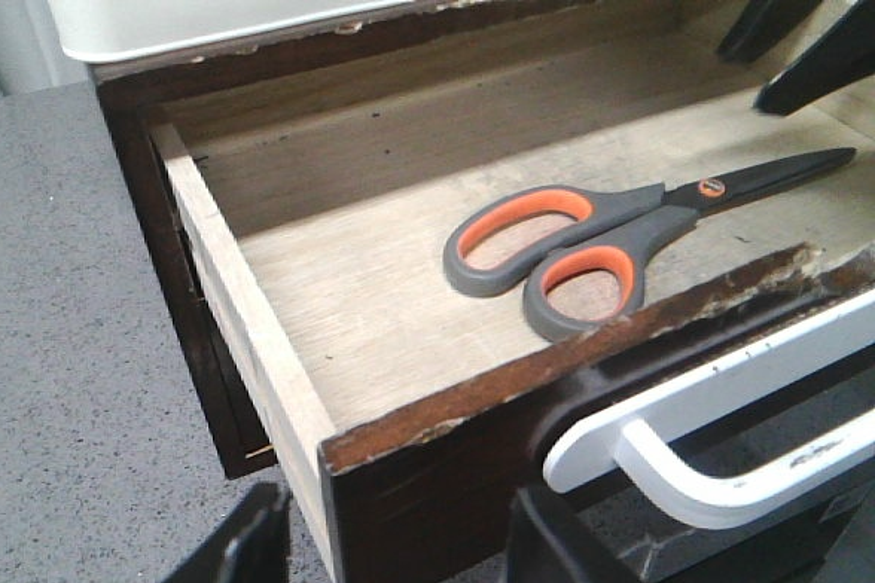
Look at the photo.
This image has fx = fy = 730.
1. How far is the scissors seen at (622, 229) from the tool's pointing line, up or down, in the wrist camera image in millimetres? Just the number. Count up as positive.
1
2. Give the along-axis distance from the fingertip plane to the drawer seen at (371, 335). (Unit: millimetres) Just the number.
165
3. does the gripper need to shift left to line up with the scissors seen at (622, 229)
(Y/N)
N
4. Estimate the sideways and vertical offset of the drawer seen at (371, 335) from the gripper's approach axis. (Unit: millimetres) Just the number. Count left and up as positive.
8, -30
